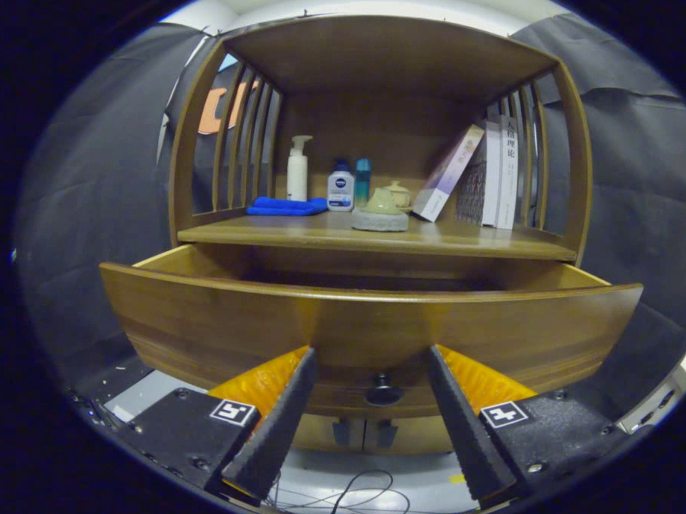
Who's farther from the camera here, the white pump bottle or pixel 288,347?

I think the white pump bottle.

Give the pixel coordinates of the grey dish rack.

This photo doesn't show any grey dish rack.

